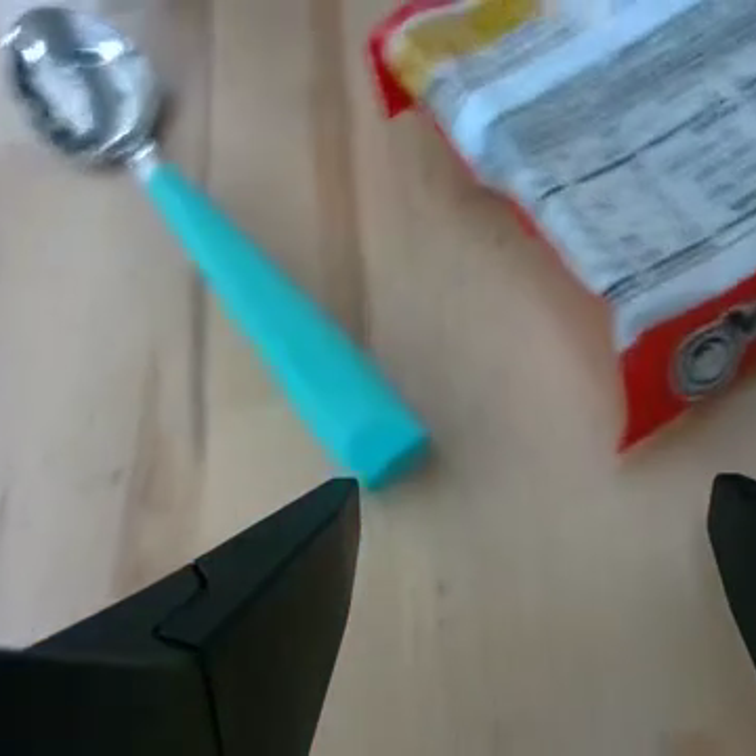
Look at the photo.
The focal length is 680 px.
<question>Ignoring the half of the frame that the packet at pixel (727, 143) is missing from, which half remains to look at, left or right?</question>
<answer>right</answer>
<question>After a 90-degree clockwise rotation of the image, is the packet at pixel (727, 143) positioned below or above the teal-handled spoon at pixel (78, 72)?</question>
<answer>below</answer>
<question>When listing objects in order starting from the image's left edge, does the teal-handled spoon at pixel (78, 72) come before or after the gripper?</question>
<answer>before</answer>
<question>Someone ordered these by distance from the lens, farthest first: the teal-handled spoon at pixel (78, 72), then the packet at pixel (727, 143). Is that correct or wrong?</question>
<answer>correct</answer>
